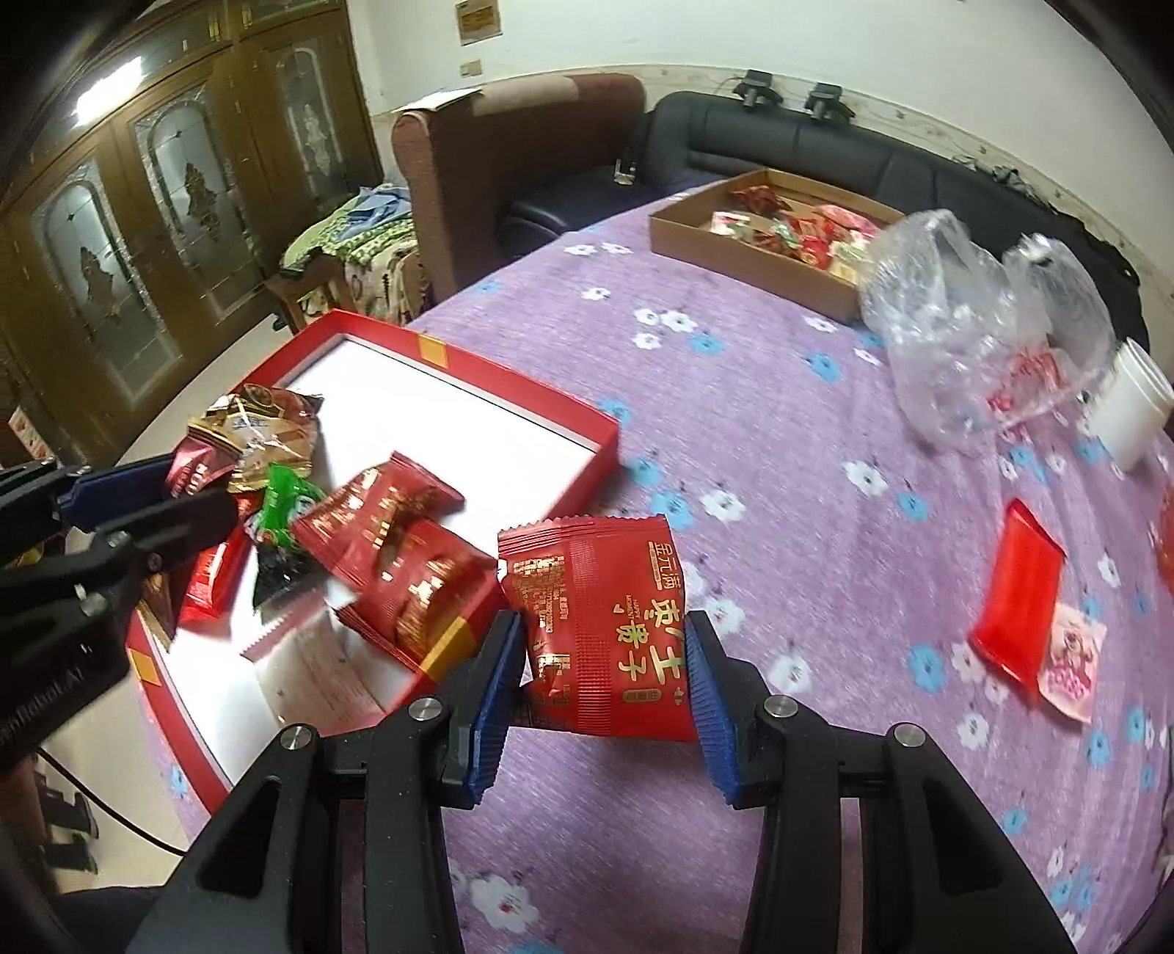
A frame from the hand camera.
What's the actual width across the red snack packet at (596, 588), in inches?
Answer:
Around 1.5 in across.
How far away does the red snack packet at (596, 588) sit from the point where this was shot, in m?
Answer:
Estimated at 0.117 m.
